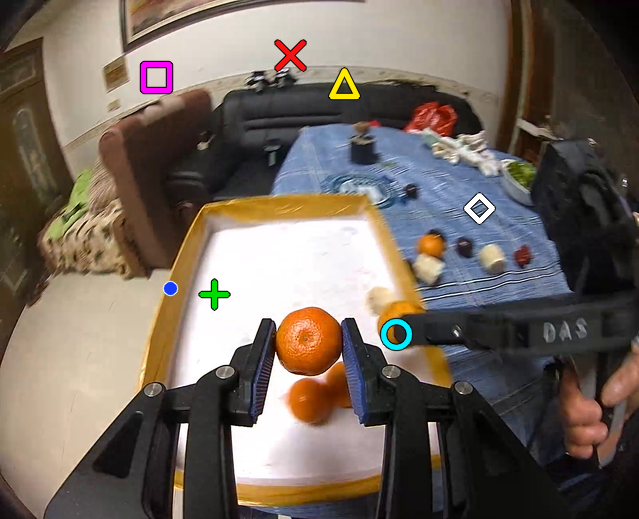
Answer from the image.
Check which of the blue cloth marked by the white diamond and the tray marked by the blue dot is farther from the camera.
blue cloth

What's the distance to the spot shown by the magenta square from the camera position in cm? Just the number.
126.1

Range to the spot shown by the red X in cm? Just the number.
124.0

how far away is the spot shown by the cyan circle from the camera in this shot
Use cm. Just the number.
12.1

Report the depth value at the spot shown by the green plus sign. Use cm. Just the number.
24.9

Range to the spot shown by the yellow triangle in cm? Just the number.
129.5

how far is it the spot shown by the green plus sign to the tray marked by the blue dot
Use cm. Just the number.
4.9

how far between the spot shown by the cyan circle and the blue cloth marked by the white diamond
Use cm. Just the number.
39.6

